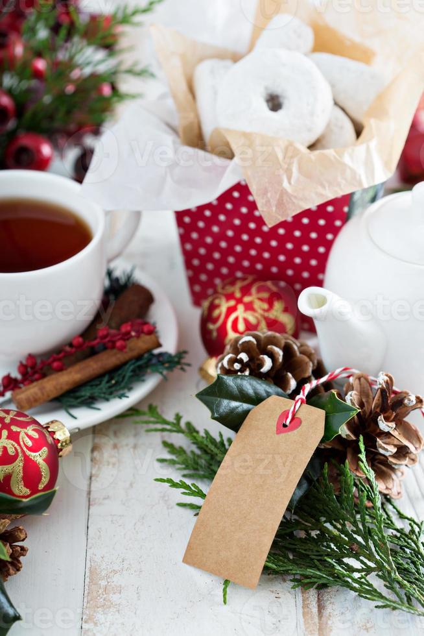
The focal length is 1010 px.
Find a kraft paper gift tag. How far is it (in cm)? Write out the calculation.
Position in the image: (253, 490)
Opposite edges: (214, 574), (292, 401)
Size in pixels = √((292 − 214)² + (574 − 401)²) = 190 px
Actual size ≈ 8.9 cm
Depth = focal length × actual size / size in pixels = 1010 × 8.9 / 190 = 47.3 cm
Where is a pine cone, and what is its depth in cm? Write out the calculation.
Position in the image: (270, 359)
Opposite edges: (223, 352), (322, 367)
Size in pixels = √((322 − 223)² + (367 − 352)²) = 100 px
Actual size ≈ 5.1 cm
Depth = focal length × actual size / size in pixels = 1010 × 5.1 / 100 = 51.5 cm
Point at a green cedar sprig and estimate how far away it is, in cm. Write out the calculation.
Position in the image: (120, 379)
Opposite edges: (62, 405), (185, 352)
Size in pixels = √((185 − 62)² + (405 − 352)²) = 134 px
Actual size ≈ 7.4 cm
Depth = focal length × actual size / size in pixels = 1010 × 7.4 / 134 = 55.8 cm
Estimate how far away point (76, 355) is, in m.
0.565
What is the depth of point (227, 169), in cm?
55.1
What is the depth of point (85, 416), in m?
0.535
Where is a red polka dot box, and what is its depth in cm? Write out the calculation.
Position in the image: (258, 243)
Opposite edges: (184, 251), (380, 195)
Size in pixels = √((380 − 184)² + (251 − 195)²) = 204 px
Actual size ≈ 12.1 cm
Depth = focal length × actual size / size in pixels = 1010 × 12.1 / 204 = 59.9 cm
